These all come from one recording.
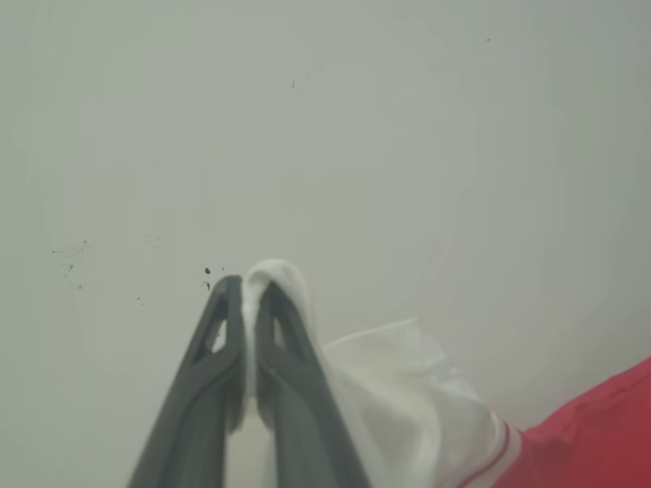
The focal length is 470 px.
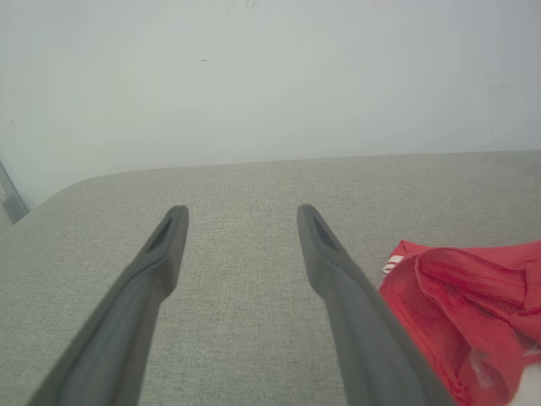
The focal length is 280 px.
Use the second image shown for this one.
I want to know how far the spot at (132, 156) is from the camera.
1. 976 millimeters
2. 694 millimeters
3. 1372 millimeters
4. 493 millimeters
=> 2.
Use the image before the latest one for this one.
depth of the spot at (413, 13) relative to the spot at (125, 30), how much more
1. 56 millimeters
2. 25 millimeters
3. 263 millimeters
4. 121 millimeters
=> 1.
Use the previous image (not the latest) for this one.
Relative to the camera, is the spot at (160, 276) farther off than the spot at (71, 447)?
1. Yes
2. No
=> 1.
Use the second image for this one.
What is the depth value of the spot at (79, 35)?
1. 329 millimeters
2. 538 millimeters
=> 2.
